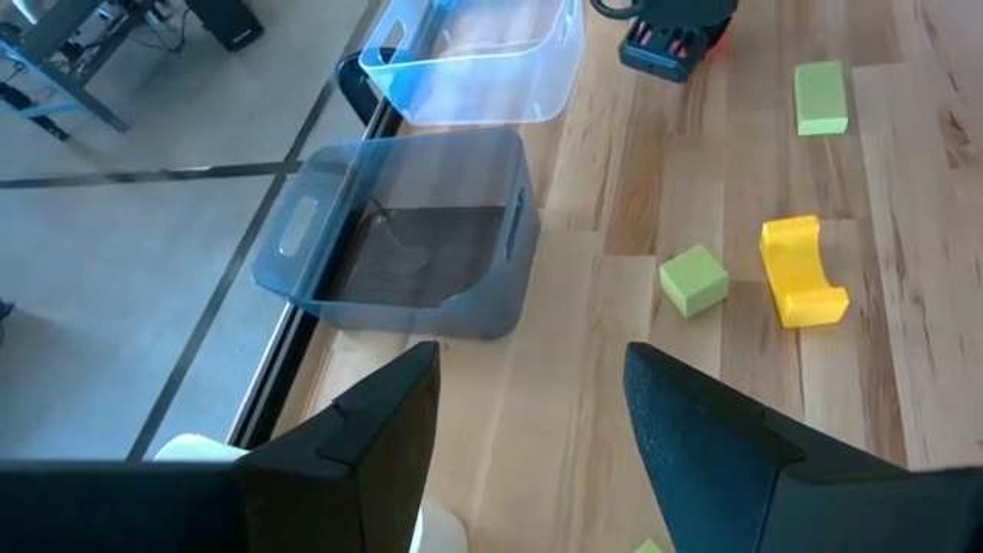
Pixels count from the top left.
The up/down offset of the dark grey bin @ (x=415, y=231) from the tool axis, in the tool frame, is 0.056 meters down.
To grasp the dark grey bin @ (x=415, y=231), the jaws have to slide left.
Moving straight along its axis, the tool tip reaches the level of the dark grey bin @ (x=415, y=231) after 0.342 meters.
